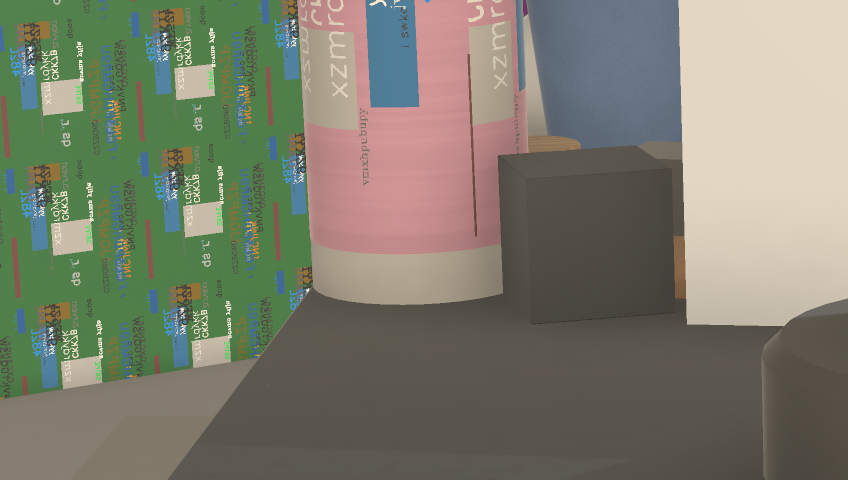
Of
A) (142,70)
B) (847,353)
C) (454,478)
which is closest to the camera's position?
(847,353)

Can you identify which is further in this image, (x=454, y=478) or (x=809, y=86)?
(x=809, y=86)

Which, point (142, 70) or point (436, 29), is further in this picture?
point (142, 70)

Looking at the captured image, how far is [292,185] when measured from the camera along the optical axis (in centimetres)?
463.7

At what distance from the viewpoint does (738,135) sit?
0.74m

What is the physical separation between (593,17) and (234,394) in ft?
0.91

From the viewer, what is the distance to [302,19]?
79.8 centimetres

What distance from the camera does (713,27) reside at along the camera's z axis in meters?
0.73

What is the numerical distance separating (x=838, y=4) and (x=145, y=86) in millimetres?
3810

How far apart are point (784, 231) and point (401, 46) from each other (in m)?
0.12

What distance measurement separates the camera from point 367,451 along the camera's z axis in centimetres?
64.3

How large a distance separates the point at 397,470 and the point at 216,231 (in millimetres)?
3976

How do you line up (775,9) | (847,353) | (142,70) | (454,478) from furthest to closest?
(142,70) > (775,9) > (454,478) > (847,353)

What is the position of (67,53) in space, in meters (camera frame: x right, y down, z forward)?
(-0.577, -0.302, 4.416)

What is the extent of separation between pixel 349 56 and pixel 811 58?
13.6cm

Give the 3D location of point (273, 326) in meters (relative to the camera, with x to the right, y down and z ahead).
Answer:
(-0.257, 0.148, 4.663)

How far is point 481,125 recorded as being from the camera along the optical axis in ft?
2.58

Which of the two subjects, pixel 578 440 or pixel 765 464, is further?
pixel 578 440

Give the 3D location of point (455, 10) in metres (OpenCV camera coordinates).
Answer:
(0.009, -0.065, 0.777)

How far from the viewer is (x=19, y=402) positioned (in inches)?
174.50

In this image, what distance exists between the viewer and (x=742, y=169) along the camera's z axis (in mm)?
741

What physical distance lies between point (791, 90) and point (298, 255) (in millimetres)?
3944

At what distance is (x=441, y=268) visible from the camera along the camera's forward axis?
0.79m
